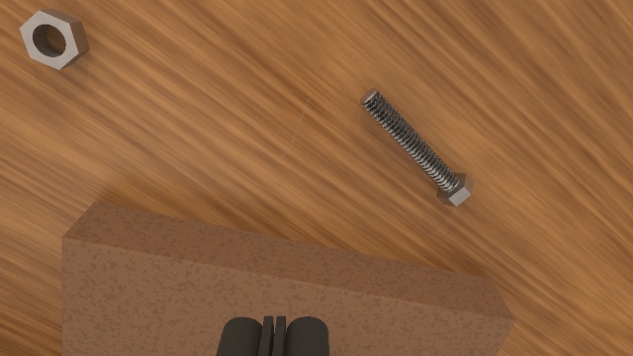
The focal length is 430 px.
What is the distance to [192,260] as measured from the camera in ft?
0.508

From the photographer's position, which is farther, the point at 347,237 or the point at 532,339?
the point at 532,339

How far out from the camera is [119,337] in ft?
0.551

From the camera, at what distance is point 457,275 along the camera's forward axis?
0.190 meters

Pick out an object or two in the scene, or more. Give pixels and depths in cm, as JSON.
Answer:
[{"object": "nut", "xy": [43, 44], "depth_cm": 14.3}, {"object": "bolt", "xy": [418, 150], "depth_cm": 15.8}, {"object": "box", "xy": [234, 272], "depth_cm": 15.6}]

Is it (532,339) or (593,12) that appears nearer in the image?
(593,12)

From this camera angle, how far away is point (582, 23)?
149 mm

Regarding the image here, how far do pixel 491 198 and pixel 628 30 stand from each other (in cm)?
7.5

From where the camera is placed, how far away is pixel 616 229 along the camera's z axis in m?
0.186

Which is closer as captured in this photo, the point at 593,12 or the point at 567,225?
the point at 593,12

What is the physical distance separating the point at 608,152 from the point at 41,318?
25.4 centimetres

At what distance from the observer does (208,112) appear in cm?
15.9

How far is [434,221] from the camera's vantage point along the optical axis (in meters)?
0.181

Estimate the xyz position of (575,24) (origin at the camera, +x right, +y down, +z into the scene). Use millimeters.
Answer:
(89, -53, 149)

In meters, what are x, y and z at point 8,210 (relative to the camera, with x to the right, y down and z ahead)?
(-0.124, 0.013, 0.174)

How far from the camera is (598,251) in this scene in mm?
190

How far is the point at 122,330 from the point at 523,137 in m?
0.172

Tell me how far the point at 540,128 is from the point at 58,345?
23.4 centimetres
